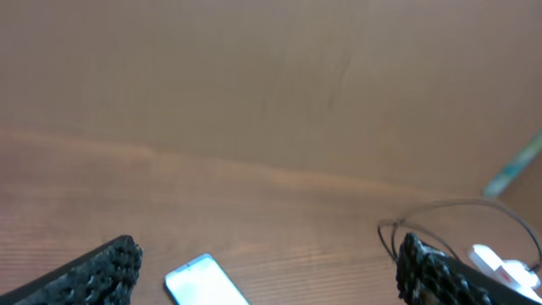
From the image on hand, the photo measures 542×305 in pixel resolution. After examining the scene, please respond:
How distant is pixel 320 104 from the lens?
636 millimetres

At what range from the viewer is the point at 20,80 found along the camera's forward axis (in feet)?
1.609

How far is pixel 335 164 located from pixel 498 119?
48.5cm

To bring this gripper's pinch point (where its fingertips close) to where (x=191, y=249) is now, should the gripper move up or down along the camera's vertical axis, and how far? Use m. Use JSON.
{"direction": "down", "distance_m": 0.113}

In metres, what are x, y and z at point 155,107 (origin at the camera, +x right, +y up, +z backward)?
(-0.240, 0.094, -0.563)

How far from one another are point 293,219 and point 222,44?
36.7cm

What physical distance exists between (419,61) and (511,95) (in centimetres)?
32.7

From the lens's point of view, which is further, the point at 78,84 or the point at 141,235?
the point at 78,84

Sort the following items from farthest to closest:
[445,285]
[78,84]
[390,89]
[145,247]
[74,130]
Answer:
1. [390,89]
2. [74,130]
3. [78,84]
4. [145,247]
5. [445,285]

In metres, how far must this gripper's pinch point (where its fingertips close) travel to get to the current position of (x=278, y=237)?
0.414

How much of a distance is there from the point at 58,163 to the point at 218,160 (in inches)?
11.72

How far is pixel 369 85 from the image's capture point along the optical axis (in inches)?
24.99

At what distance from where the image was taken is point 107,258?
7.8 cm

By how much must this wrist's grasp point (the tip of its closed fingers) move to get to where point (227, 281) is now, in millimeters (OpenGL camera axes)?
(-62, -146, -289)

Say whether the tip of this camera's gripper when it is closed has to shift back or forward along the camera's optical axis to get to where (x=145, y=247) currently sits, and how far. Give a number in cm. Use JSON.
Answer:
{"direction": "forward", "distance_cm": 30.2}

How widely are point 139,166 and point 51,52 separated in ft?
0.810

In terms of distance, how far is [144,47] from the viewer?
501 mm

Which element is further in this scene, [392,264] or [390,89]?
[390,89]

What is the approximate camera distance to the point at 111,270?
0.080m

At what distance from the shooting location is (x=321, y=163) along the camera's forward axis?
729mm

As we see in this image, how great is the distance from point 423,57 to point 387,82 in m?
0.094

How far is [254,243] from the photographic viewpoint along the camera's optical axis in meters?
0.464

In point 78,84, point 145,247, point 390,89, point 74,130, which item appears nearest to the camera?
point 145,247

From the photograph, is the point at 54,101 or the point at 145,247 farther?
the point at 54,101

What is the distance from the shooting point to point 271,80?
22.92 inches

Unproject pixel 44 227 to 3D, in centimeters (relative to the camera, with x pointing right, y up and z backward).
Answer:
(-31.6, -10.3, -37.7)

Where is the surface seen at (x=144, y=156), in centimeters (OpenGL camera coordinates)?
(-26.5, -0.7, -56.8)
